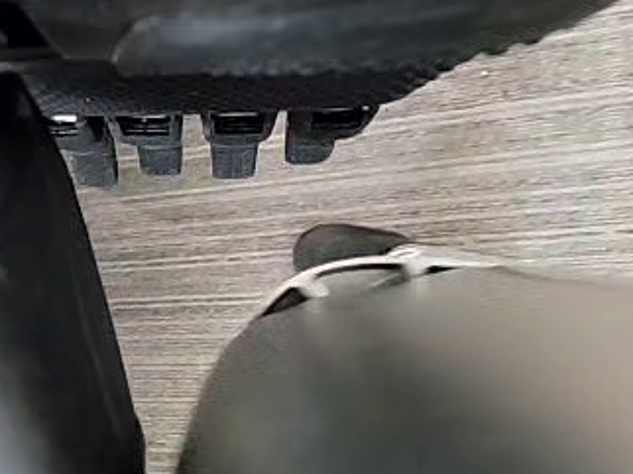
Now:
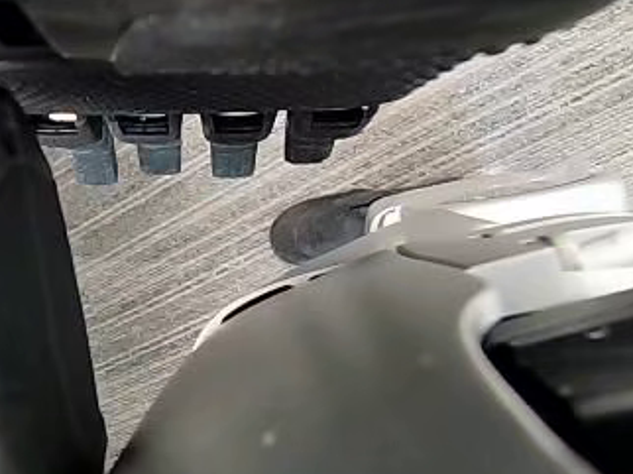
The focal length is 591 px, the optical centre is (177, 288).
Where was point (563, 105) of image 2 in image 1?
[613, 231]
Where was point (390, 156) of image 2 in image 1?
[437, 213]
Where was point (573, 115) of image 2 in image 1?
[618, 243]
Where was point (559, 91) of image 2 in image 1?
[616, 217]
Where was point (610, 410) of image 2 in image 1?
out of view
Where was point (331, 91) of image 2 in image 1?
on the gripper
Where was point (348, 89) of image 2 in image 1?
on the gripper
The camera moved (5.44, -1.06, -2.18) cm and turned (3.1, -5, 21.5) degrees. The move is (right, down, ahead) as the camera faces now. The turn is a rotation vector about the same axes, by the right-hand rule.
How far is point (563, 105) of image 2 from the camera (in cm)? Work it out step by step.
In image 1: (613, 231)
Lens distortion: small
Corrected for the turn = (613, 231) rotated by (-3.1, 5, -21.5) degrees = (642, 85)
Disparity in x = 642 - 563 = 79 px
Pixels from centre = 642 - 177 = 465 px
Depth = (focal length · move right - pixels from centre · move ahead) / disparity = (591 · 5.44 - 465 · (-2.18)) / 79 = (3215.04 - (-1013.7)) / 79 = 4228.74 / 79 = 53.5 cm
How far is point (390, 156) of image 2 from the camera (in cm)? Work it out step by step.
In image 1: (437, 213)
Lens distortion: small
Corrected for the turn = (437, 213) rotated by (-3.1, 5, -21.5) degrees = (455, 140)
Disparity in x = 455 - 390 = 65 px
Pixels from centre = 455 - 177 = 278 px
Depth = (focal length · move right - pixels from centre · move ahead) / disparity = (591 · 5.44 - 278 · (-2.18)) / 65 = (3215.04 - (-606.04)) / 65 = 3821.08 / 65 = 58.8 cm
